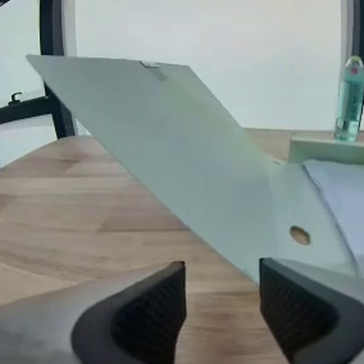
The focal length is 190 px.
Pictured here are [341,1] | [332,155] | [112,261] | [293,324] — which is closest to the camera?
[293,324]

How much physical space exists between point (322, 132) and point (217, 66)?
0.596m

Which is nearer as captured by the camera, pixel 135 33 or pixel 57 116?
pixel 135 33

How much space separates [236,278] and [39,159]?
24.58 inches

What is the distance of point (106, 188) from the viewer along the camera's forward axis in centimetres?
34.5

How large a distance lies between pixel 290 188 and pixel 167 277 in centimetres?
25.6

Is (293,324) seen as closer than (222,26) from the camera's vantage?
Yes

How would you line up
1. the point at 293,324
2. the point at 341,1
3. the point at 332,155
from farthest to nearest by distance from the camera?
the point at 341,1, the point at 332,155, the point at 293,324

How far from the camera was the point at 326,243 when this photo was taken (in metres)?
0.166

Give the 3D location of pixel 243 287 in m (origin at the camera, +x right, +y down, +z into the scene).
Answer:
(0.051, 0.095, 0.156)

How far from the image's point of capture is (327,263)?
145 millimetres

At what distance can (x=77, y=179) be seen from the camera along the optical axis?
0.383 m

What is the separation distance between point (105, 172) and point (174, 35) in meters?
0.807

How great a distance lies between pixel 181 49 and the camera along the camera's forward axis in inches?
32.66

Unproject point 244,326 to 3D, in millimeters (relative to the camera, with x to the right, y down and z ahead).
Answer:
(43, 112, 126)

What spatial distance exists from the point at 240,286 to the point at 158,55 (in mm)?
1027

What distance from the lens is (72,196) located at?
32.5 centimetres

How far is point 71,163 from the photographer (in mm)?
480

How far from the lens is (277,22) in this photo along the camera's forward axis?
2.248 feet

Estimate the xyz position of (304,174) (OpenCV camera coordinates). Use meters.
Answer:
(0.219, -0.009, 0.303)

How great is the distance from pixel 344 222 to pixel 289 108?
0.919m

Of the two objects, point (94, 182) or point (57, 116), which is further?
point (57, 116)

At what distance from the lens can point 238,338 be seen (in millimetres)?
118
